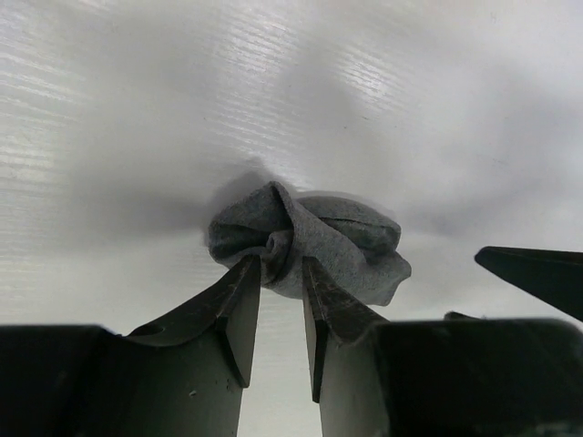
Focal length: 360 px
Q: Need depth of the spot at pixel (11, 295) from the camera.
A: 14.2cm
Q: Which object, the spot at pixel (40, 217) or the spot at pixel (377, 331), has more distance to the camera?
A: the spot at pixel (40, 217)
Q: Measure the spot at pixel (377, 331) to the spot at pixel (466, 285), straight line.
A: 25.8cm
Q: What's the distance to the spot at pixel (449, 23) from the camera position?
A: 16.5cm
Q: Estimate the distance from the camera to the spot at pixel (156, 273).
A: 16.3cm
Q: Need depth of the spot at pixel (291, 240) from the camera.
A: 15.0cm
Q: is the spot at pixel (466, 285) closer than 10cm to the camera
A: no
